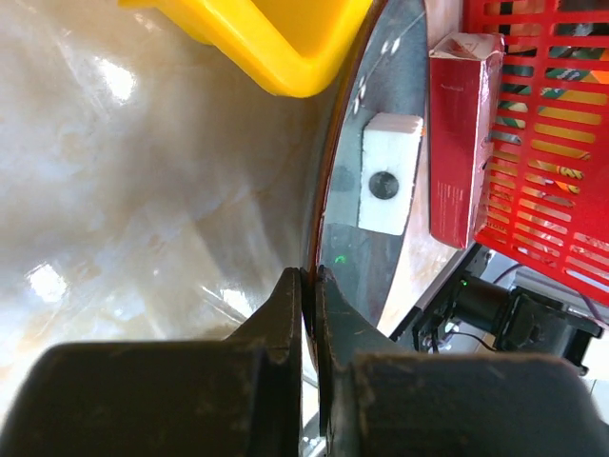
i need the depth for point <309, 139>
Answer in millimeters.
213 mm
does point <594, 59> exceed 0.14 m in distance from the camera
yes
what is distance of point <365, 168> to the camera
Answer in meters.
0.215 m
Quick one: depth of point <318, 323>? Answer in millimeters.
93 mm
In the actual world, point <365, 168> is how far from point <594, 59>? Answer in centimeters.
18.1 cm
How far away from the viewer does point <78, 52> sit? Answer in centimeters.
12.0 cm
